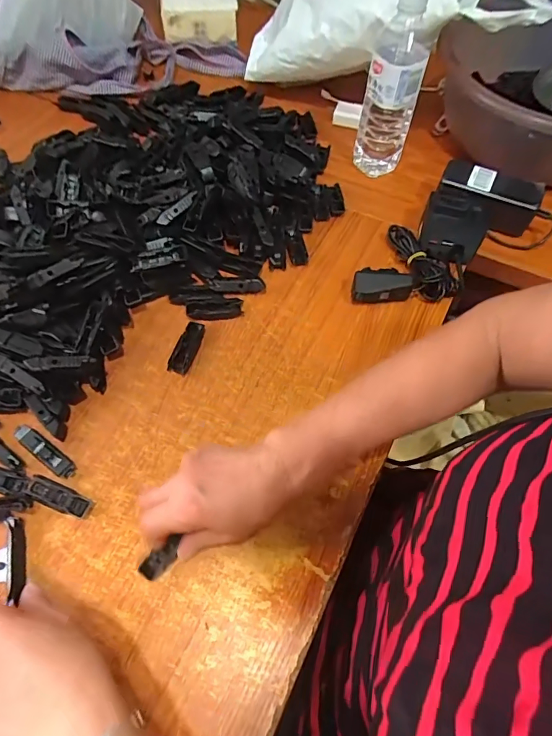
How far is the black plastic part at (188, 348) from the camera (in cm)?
49.2
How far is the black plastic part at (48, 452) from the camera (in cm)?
42.8
